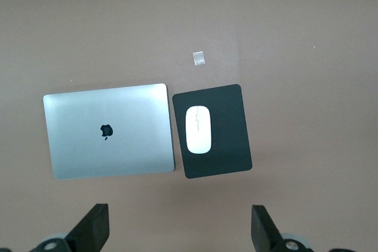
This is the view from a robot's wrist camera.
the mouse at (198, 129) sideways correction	1.6 centimetres to the right.
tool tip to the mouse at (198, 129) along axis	40.4 centimetres.
